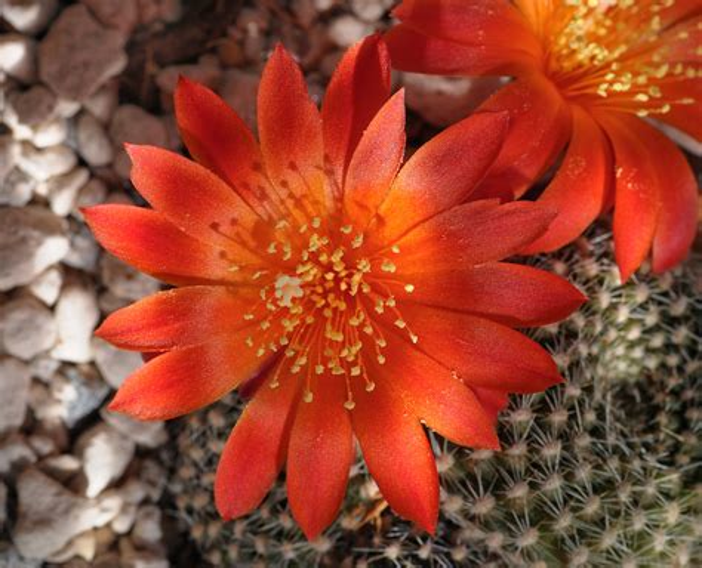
Prompt: Guess the length of the orange petal at pixel <496, 293>.
Response: About 0.017m.

Prompt: What's the grasp width for the orange cactus flower at pixel <329, 286>?
Response: About 0.043m.

Prompt: The pebble at pixel <54, 515> — how wide is it in reality?
Response: About 0.008m.

Prompt: How much is the width of the orange petal at pixel <496, 293>?
Response: About 0.005m.

